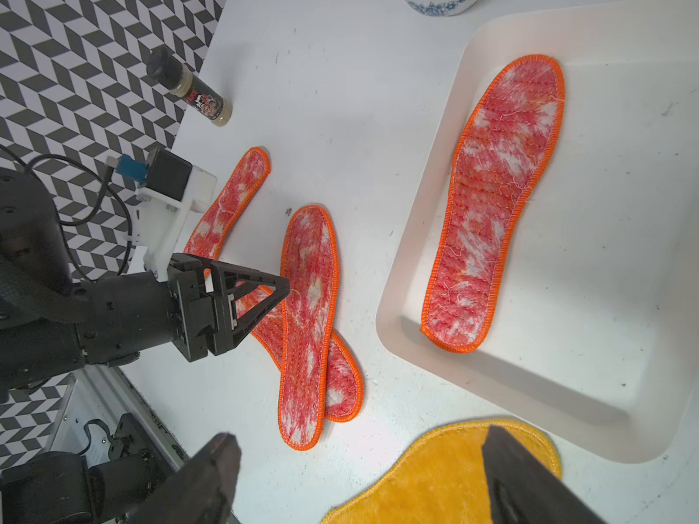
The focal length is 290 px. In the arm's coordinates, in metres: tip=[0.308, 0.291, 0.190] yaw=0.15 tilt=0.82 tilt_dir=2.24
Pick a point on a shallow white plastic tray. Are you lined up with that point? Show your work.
Shallow white plastic tray: pixel (587, 359)
Where the gripper would land if it went straight down: (438, 383)
Offset right in the image ≈ 0.101 m
Offset up in the image ≈ 0.022 m
Image right, in the arm's axes = (cos(yaw), sin(yaw)) = (cos(0.15), sin(0.15)) = (0.989, 0.149)
Image up, in the arm's axes = (-sin(yaw), cos(yaw)) = (-0.149, 0.989)
Move = offset right × image right + offset up × image up = 0.101 × (0.989, 0.149) + 0.022 × (-0.149, 0.989) = (0.097, 0.037) m
Goal = tip + move = (0.308, 0.291) + (0.097, 0.037) = (0.405, 0.328) m
Length of the move = √(0.097² + 0.037²) = 0.104 m
Lined up (within 0.02 m)? 0.104 ≥ 0.02, so no
